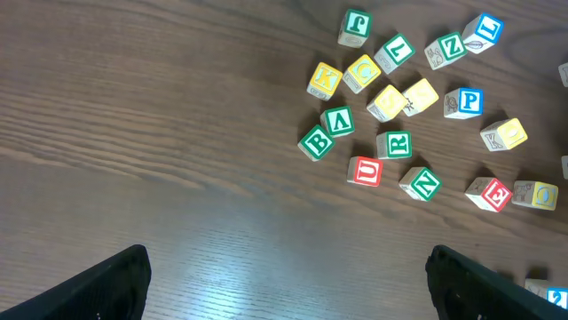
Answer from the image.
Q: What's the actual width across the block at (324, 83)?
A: around 3.0 cm
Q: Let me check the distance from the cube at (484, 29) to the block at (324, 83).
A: around 20.9 cm
